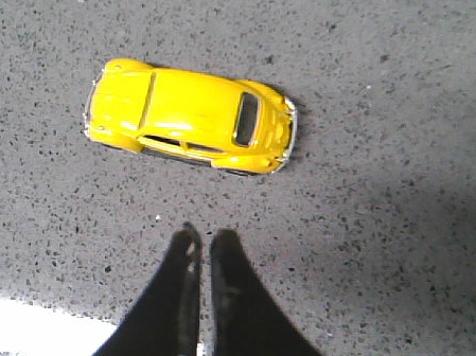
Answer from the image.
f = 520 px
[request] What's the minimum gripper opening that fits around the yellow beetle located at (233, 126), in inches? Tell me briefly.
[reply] The yellow beetle located at (233, 126) has a width of 1.7 in.
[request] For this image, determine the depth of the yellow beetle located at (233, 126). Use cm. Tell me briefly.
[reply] The depth of the yellow beetle located at (233, 126) is 24.7 cm.
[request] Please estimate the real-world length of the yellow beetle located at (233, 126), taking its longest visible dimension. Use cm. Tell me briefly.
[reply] Lengthwise, the yellow beetle located at (233, 126) comes in at around 10.9 cm.
